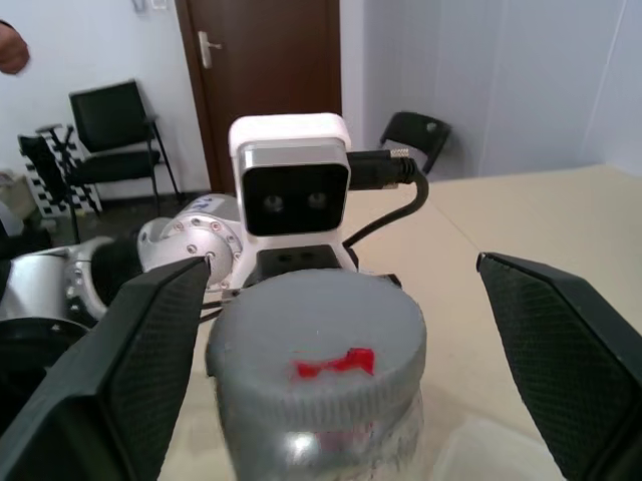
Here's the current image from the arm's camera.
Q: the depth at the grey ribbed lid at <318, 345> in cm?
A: 8.0 cm
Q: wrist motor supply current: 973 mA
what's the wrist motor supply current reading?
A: 973 mA
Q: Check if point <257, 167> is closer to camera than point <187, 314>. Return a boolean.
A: False
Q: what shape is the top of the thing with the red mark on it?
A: round, like a disc
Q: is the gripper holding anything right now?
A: no, the jaws look open around a lidded container
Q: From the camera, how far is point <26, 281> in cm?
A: 24.5 cm
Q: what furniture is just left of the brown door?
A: A black chair is just to the left of the brown door.
